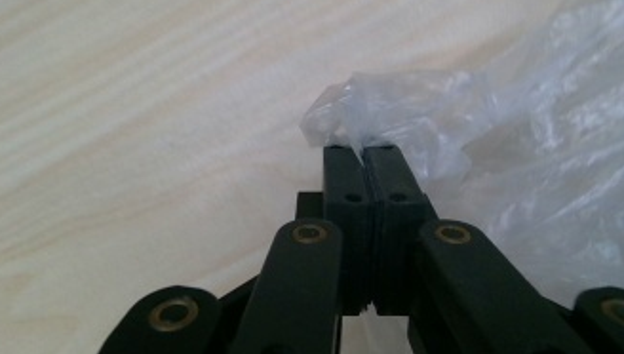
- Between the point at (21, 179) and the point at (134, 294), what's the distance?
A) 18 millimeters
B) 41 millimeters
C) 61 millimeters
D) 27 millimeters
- C)
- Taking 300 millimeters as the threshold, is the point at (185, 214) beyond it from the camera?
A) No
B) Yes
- A)
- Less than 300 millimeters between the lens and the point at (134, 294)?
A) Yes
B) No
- A)
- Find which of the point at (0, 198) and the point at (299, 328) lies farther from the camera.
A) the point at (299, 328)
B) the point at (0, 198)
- B)
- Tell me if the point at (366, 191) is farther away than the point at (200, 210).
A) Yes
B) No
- B)
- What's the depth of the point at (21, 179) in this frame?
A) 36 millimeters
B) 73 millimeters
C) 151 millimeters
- C)
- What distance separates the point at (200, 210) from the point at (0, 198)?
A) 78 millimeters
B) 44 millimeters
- A)
